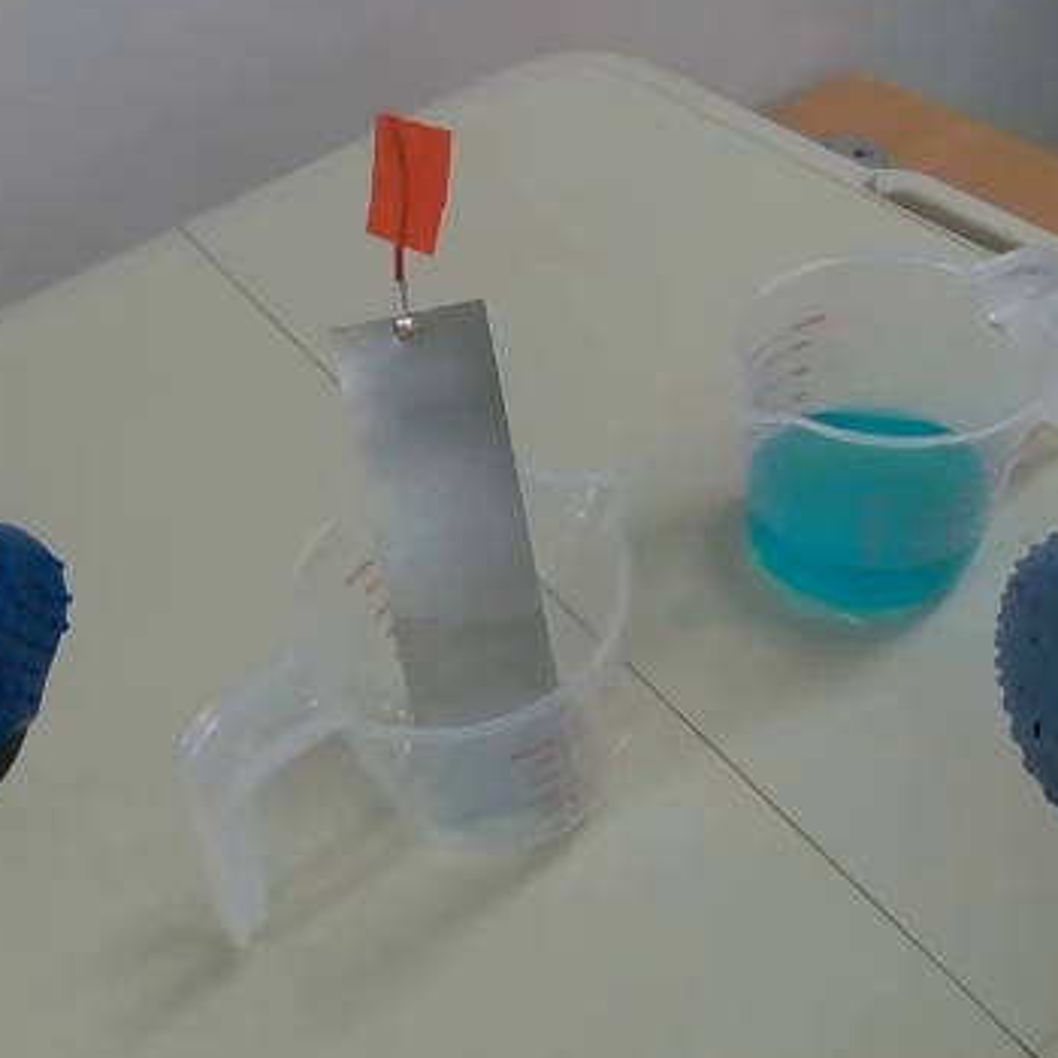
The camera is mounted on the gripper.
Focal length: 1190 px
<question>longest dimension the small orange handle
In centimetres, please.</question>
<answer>3.5 centimetres</answer>
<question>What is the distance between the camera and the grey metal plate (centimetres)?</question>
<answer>34.7 centimetres</answer>
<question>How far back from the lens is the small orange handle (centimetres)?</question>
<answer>31.1 centimetres</answer>
